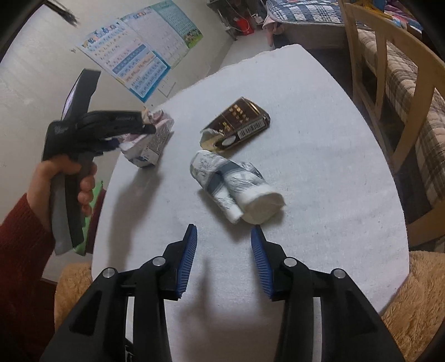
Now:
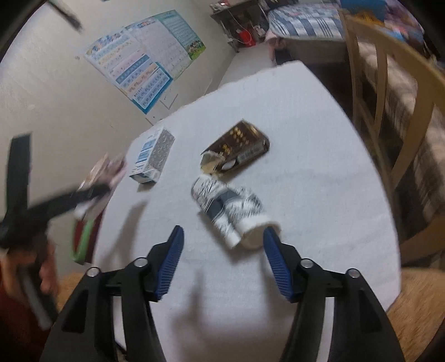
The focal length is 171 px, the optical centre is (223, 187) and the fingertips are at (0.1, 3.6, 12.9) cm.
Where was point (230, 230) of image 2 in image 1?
[231, 204]
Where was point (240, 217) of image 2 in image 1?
[241, 190]
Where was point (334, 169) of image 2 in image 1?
[336, 142]
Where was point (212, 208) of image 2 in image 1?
[211, 183]
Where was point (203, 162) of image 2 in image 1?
[202, 140]
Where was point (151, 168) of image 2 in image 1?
[150, 152]
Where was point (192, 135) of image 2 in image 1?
[190, 117]
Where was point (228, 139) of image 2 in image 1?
[228, 117]
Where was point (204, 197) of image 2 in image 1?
[203, 172]
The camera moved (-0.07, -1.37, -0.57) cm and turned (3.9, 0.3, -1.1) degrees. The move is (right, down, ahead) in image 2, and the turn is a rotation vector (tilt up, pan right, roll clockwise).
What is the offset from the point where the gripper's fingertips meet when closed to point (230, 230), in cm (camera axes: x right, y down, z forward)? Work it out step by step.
Match in image 1: (231, 204)
Lens distortion: too large to triangulate
Depth by eye ≈ 13.3 cm
Right of the camera = (x - centre x) × depth / focal length = (230 - 223) × 13.3 / 171 = 0.5 cm
Down from the camera = (y - centre y) × depth / focal length = (230 - 187) × 13.3 / 171 = 3.3 cm
From the fingertips = (right, down, depth) - fingertips = (0.5, 3.3, 13.3) - (0.1, 3.6, 12.9) = (0.4, -0.3, 0.4) cm
Between the fingers? yes
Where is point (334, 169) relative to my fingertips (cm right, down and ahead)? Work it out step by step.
Match in image 1: (336, 142)
Lens distortion: too large to triangulate
Depth by eye ≈ 14.8 cm
Right of the camera ≈ 11.4 cm
Down from the camera ≈ -1.9 cm
From the fingertips = (right, down, depth) - fingertips = (11.4, -1.9, 14.8) - (0.1, 3.6, 12.9) = (11.3, -5.5, 1.9) cm
Between the fingers? no
